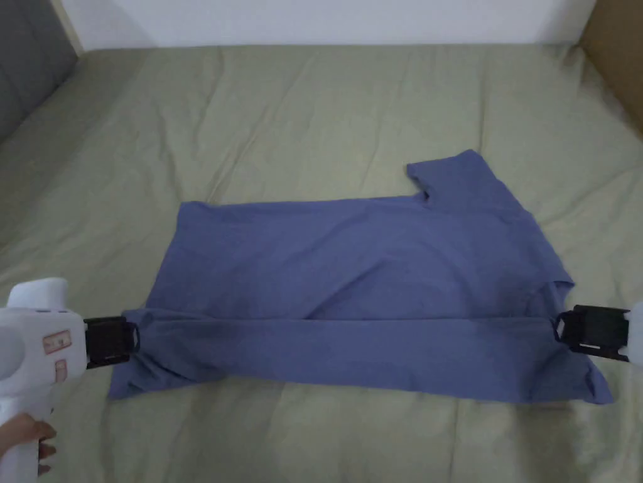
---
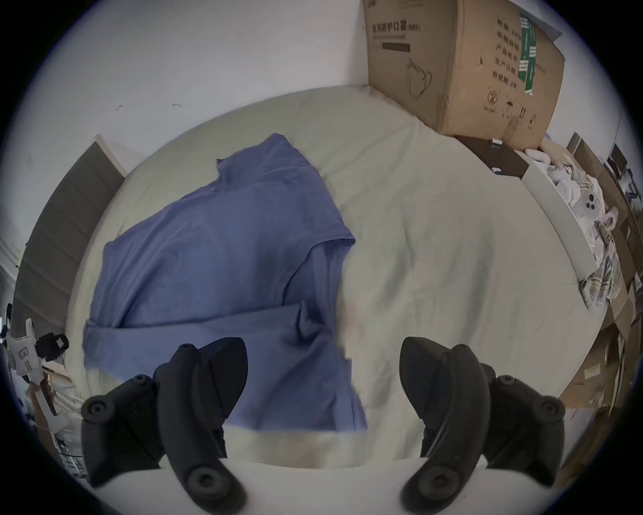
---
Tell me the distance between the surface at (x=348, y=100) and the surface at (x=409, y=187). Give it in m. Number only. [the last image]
0.481
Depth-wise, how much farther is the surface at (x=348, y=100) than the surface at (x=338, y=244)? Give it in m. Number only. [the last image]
0.272
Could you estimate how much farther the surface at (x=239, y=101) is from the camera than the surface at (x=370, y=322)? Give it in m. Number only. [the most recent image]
0.460
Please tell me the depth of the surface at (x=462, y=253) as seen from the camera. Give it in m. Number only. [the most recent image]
0.200
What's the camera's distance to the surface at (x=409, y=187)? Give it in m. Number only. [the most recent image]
0.260
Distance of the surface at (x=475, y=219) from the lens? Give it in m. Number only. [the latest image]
0.221
